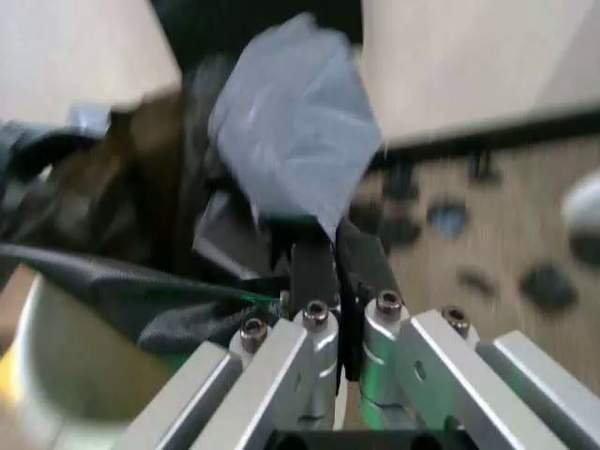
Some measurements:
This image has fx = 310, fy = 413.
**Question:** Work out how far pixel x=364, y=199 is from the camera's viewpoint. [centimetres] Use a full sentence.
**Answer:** The distance between the lens and pixel x=364, y=199 is 58.2 centimetres.

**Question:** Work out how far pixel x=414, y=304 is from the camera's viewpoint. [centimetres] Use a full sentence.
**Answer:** The distance between the lens and pixel x=414, y=304 is 44.8 centimetres.

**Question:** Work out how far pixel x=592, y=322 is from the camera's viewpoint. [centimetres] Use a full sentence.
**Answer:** The distance between the lens and pixel x=592, y=322 is 36.9 centimetres.

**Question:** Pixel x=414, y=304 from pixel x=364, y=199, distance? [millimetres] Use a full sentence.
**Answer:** The real-world distance between pixel x=414, y=304 and pixel x=364, y=199 is approximately 188 millimetres.

